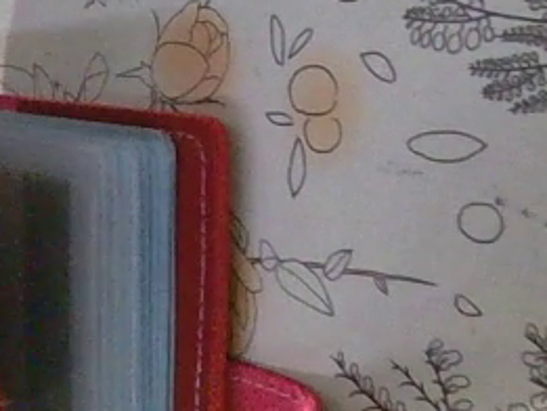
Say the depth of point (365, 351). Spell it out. Twelve centimetres
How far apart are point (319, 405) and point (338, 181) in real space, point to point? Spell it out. Four centimetres
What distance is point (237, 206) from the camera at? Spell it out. Thirteen centimetres
